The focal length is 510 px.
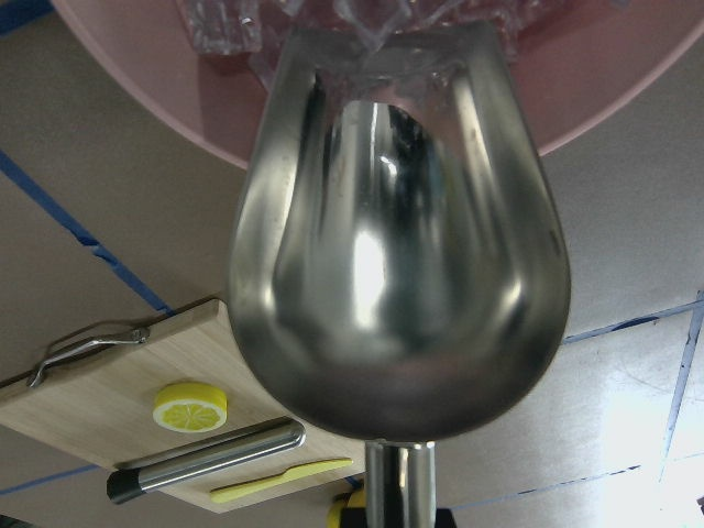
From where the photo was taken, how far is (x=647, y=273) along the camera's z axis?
1.302 ft

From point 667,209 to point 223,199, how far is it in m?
0.295

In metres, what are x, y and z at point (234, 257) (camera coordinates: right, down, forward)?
(-0.027, -0.001, 0.117)

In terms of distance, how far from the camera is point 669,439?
0.659 meters

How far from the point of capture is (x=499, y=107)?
0.127 metres

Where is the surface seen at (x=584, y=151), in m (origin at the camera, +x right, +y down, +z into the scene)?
(0.138, -0.067, 0.304)

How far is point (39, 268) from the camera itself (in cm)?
33.0

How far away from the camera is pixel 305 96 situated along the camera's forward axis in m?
0.122

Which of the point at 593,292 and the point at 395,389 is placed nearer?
the point at 395,389

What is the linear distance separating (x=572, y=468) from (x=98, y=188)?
692mm

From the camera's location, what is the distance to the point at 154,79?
6.18 inches

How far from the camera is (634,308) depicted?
43.1 cm

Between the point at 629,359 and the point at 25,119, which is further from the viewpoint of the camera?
the point at 629,359

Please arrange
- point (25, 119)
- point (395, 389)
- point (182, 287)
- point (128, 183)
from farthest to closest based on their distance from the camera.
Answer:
point (182, 287), point (128, 183), point (25, 119), point (395, 389)

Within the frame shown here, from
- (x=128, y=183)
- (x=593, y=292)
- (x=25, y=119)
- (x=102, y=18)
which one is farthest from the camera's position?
(x=593, y=292)

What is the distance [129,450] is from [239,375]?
169 millimetres

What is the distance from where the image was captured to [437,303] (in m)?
0.097

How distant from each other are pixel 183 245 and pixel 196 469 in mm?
264

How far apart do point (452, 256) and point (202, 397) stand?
1.182ft

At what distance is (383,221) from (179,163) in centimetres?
21.4

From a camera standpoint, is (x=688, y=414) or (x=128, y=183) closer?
(x=128, y=183)

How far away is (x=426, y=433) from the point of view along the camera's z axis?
9.9 cm

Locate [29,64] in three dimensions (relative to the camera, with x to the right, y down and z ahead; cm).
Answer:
(-15.0, -9.2, 23.5)
